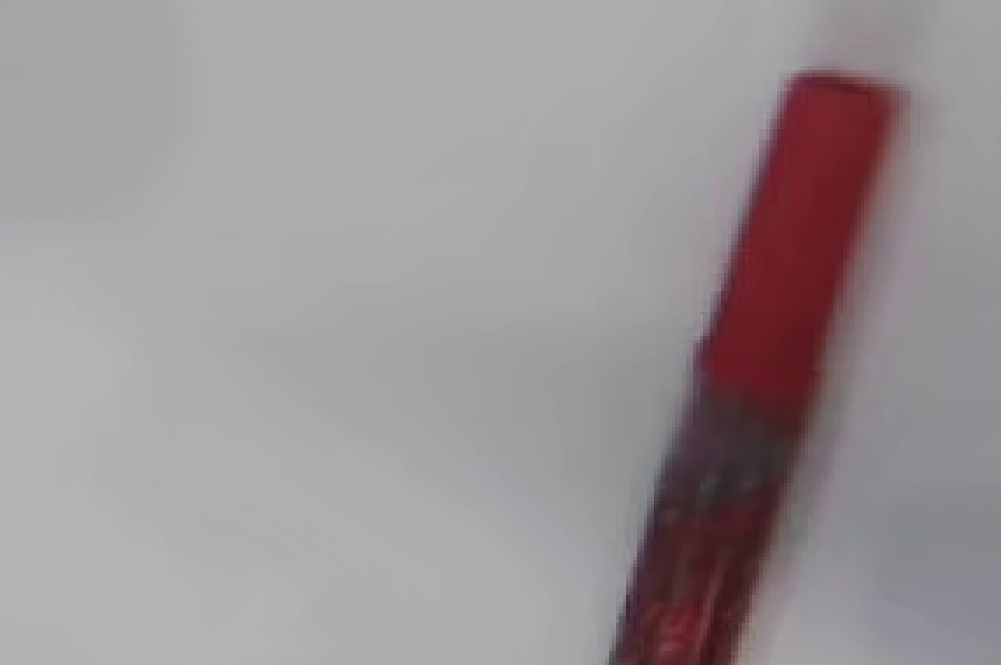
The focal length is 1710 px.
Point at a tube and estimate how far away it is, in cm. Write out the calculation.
Position in the image: (705, 579)
Endpoints: (639, 550), (756, 586)
Apparent size = sqrt((756 - 639)**2 + (586 - 550)**2) = 122 px
Actual size ~ 1.4 cm
Depth = focal length * actual size / apparent size = 1710 * 1.4 / 122 = 19.6 cm
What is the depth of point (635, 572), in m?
0.20
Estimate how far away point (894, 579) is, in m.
0.20
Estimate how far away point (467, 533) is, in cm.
21.4
